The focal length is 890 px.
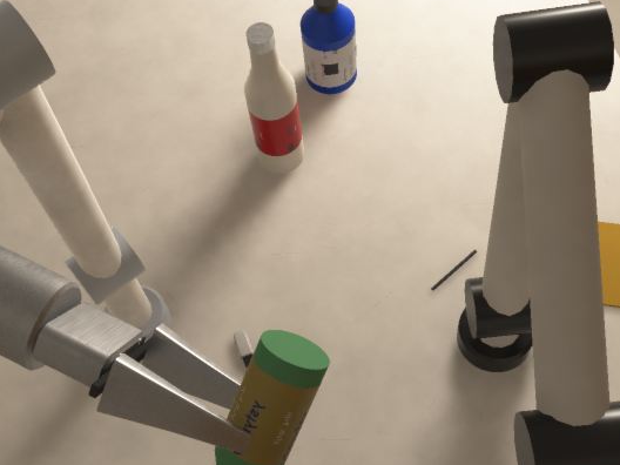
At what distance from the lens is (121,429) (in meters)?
0.995

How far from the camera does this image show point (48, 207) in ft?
2.436

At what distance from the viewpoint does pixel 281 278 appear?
42.31 inches

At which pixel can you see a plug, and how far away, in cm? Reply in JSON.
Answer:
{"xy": [243, 346], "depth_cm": 102.4}

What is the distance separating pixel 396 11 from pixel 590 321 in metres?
0.763

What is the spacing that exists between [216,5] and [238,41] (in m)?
0.080

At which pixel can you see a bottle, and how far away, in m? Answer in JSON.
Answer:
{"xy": [273, 105], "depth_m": 1.026}

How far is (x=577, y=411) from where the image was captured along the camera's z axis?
59.3 cm

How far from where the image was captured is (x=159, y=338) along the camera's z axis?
659 millimetres

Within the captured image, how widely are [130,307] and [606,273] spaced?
0.546m

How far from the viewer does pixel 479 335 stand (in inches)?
36.23

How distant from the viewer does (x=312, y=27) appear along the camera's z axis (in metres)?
1.116

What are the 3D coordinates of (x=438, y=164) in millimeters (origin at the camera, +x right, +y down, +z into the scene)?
(162, -85, 1138)

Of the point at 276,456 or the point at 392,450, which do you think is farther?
the point at 392,450

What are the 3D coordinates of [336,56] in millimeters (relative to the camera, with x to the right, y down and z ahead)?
(33, -223, 1142)

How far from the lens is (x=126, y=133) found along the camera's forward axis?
1200 mm

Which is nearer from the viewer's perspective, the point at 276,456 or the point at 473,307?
the point at 276,456

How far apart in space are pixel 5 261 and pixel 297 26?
73.5cm
